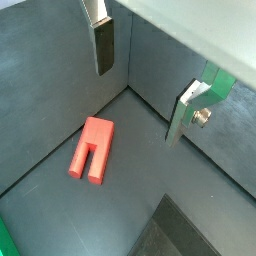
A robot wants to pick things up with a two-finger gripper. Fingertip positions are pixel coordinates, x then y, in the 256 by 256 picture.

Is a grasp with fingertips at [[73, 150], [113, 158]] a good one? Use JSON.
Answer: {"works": true}

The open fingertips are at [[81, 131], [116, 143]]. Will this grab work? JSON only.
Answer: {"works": true}

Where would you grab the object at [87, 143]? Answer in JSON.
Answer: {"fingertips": [[75, 145], [113, 155]]}

